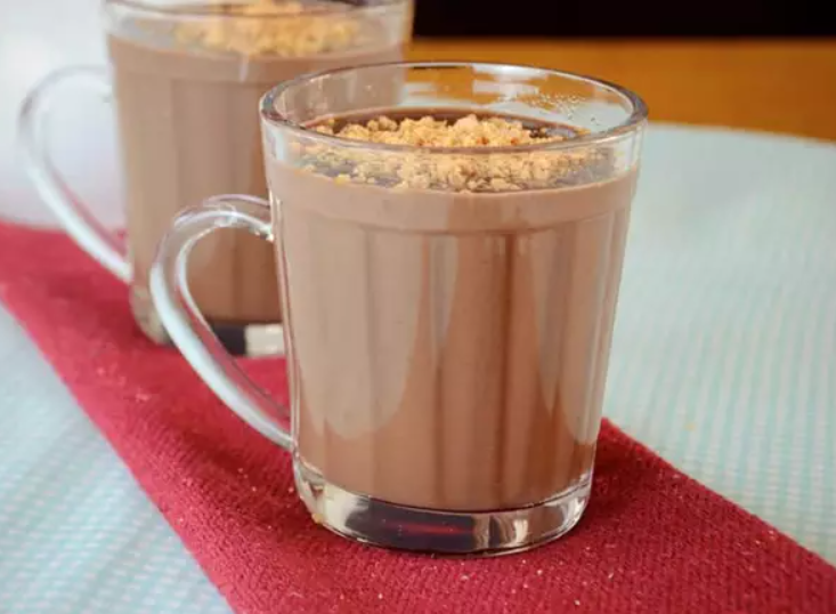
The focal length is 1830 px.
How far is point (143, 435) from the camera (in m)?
0.418
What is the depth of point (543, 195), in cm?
34.9
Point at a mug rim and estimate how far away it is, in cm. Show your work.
Pixel: (570, 143)
Opposite edges: (259, 105), (646, 112)
Span in the image = √((646 − 259)² + (112 − 105)²) = 387 px
Physical span ≈ 7.8 cm
Depth = focal length × physical span / span in the image = 1830 × 7.8 / 387 = 36.9 cm
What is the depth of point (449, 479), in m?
0.370
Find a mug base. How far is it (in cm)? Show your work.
Pixel: (440, 523)
Opposite edges: (308, 509), (573, 527)
Span in the image = √((573 − 308)² + (527 − 509)²) = 266 px
Physical span ≈ 5.4 cm
Depth = focal length × physical span / span in the image = 1830 × 5.4 / 266 = 37.2 cm
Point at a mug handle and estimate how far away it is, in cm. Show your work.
Pixel: (195, 322)
Opposite edges: (193, 208), (268, 438)
Span in the image = √((268 − 193)² + (438 − 208)²) = 242 px
Physical span ≈ 5.4 cm
Depth = focal length × physical span / span in the image = 1830 × 5.4 / 242 = 40.8 cm
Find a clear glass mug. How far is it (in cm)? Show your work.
Pixel: (431, 303)
Opposite edges: (414, 549), (452, 63)
Span in the image = √((452 − 414)² + (549 − 63)²) = 487 px
Physical span ≈ 9.8 cm
Depth = focal length × physical span / span in the image = 1830 × 9.8 / 487 = 36.8 cm
